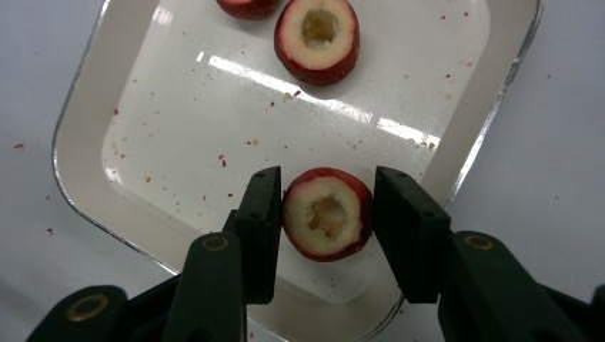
### Work out how far point <467, 76> is from the camera's viewpoint. In cm, please. Roughly is fine.
approximately 11 centimeters

### Which one is farther, camera-wise: point <353, 40> or the tray at <214, 121>?
the tray at <214, 121>

### Please report the distance between the lens and point <20, 319>. In cm, please. Roughly is fine.
approximately 15 centimeters

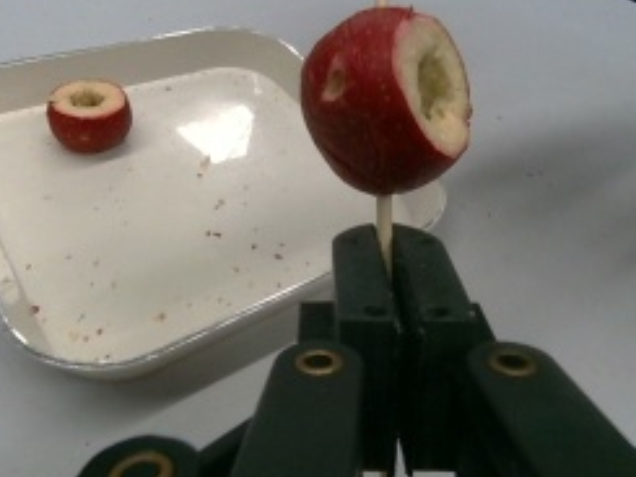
### Work out how far point <497, 156> is from the camera's viewpoint. In cm, please. Roughly is fine.
approximately 26 centimeters

### Which one is farther, camera-wise: point <141, 92> or point <452, 304>?
point <141, 92>

### Please report the distance between the lens and point <110, 283>. In cm, please. Roughly is fine.
approximately 17 centimeters

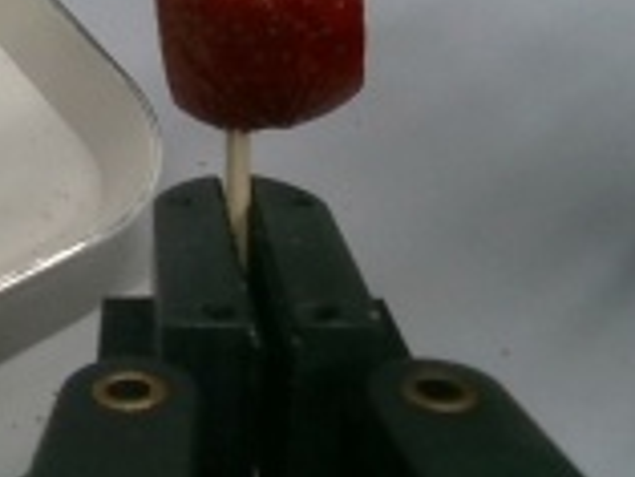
### Work out how far the single white tray at <95, 123> is from the camera's viewpoint. In cm, please. Roughly is fine.
approximately 19 centimeters

### Which one is farther, camera-wise: point <159, 466> or point <446, 58>?
point <446, 58>

### Please report the distance between the lens and point <426, 474>. In cm, please. Roughly is fine.
approximately 6 centimeters

